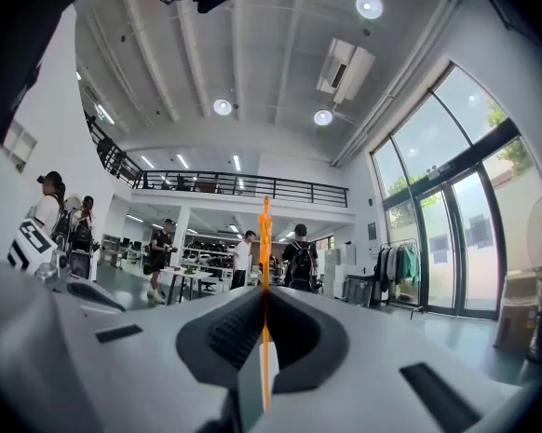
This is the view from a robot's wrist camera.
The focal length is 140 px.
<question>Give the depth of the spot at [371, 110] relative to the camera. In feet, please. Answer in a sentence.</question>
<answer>The spot at [371, 110] lies at roughly 10.3 ft from the camera.</answer>
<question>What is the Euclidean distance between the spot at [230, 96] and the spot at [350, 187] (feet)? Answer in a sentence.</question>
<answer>The 3D distance between the spot at [230, 96] and the spot at [350, 187] comes to 18.5 ft.</answer>
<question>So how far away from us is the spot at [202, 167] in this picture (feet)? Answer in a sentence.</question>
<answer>Along the camera's viewing axis, the spot at [202, 167] is 23.5 ft out.</answer>
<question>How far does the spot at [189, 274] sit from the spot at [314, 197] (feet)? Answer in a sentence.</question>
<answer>The estimated distance from the spot at [189, 274] to the spot at [314, 197] is 13.9 ft.</answer>
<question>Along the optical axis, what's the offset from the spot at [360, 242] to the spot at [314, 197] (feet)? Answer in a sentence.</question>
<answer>Relative to the camera, the spot at [314, 197] is deeper than the spot at [360, 242] by 2.5 ft.</answer>
